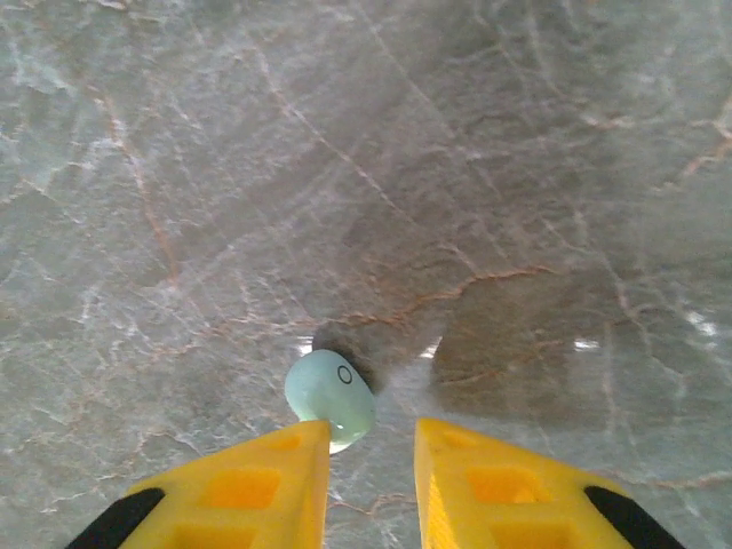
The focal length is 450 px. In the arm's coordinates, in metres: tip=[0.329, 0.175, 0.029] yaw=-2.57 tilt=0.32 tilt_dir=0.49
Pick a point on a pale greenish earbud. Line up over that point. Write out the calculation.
Pale greenish earbud: at (324, 388)
Spot straight below the gripper: (380, 420)
Offset right in the picture ≈ -0.012 m
Offset up in the picture ≈ 0.010 m
Picture right, in the arm's axes = (cos(yaw), sin(yaw)) = (cos(-2.57), sin(-2.57)) = (-0.841, -0.541)
Picture up, in the arm's axes = (-sin(yaw), cos(yaw)) = (0.541, -0.841)
Move = offset right × picture right + offset up × picture up = -0.012 × (-0.841, -0.541) + 0.010 × (0.541, -0.841) = (0.016, -0.002) m
Target = tip + move = (0.329, 0.175) + (0.016, -0.002) = (0.345, 0.173) m
Length of the move = √(0.016² + (-0.002)²) = 0.016 m
Lined up to begin with (within 0.02 m)? 0.016 < 0.02, so yes
